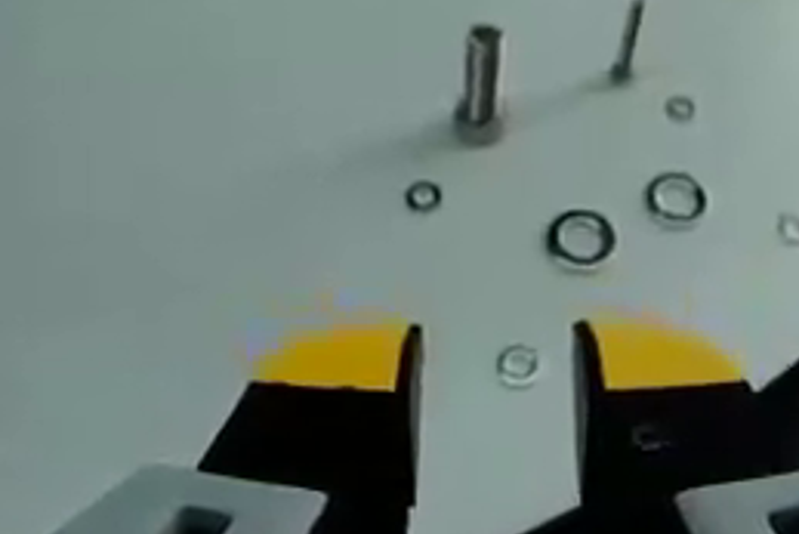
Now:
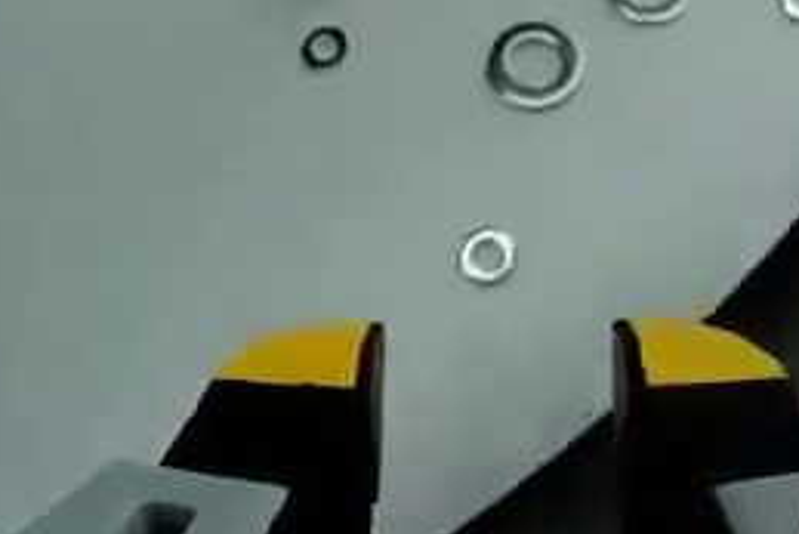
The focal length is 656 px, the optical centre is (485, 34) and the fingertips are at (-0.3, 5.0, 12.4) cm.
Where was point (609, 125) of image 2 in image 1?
[631, 291]
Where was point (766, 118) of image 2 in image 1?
[753, 308]
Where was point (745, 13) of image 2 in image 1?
[750, 230]
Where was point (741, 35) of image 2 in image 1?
[745, 245]
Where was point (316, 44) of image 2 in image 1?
[417, 192]
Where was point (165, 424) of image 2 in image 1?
[210, 440]
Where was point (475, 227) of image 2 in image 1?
[515, 345]
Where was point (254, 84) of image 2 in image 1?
[349, 215]
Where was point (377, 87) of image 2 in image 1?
[458, 234]
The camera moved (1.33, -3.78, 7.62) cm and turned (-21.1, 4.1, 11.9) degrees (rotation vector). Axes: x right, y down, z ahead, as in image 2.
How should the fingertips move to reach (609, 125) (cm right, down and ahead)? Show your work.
Same point in image 1: (631, 291)
Lens distortion: too large to triangulate
Depth by eye ≈ 24.0 cm
Right of the camera = (x − centre x) × depth ÷ focal length = (609 − 485) × 24.0 ÷ 656 = 4.5 cm
Down from the camera = (y − centre y) × depth ÷ focal length = (125 − 34) × 24.0 ÷ 656 = 3.3 cm
Offset = (right, down, depth) − fingertips = (4.5, 3.3, 24.0) − (-0.3, 5.0, 12.4) = (4.8, -1.7, 11.6) cm
Would closing now pinch that exact spot? no
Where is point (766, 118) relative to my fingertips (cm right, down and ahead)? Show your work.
Same point in image 1: (753, 308)
Lens distortion: too large to triangulate
Depth by eye ≈ 23.9 cm
Right of the camera ≈ 11.0 cm
Down from the camera ≈ 3.3 cm
Offset = (right, down, depth) − fingertips = (11.0, 3.3, 23.9) − (-0.3, 5.0, 12.4) = (11.3, -1.7, 11.5) cm
Would closing now pinch that exact spot? no
